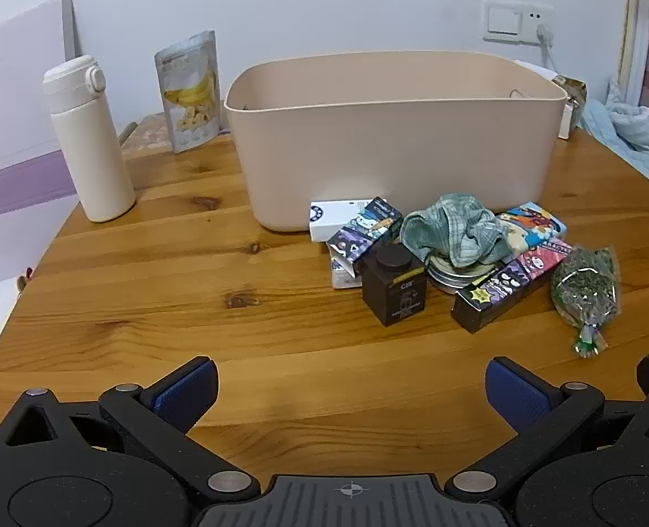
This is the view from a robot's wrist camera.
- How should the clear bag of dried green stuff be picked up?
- Grip it gently, ideally by the gathered neck, so the contents aren't crushed and the bag doesn't tear.
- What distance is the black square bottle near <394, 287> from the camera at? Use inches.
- 9.9 in
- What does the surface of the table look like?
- It is warm brown wood with visible grain and a few dark knots.
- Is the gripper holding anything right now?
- No, its jaws are open and empty.
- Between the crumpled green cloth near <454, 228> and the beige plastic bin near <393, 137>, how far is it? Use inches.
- 3.2 in
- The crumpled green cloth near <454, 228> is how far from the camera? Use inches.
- 10.4 in
